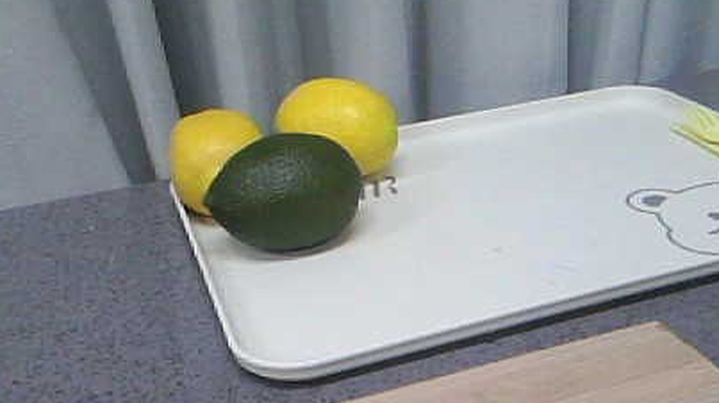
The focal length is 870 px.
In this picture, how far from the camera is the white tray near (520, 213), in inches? Estimated at 20.7 in.
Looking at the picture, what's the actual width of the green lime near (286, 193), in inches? I'd estimate 3.2 in.
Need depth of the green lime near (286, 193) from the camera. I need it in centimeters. Depth: 46.2 cm.
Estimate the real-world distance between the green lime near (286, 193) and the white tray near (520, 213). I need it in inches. Just about 5.9 in.
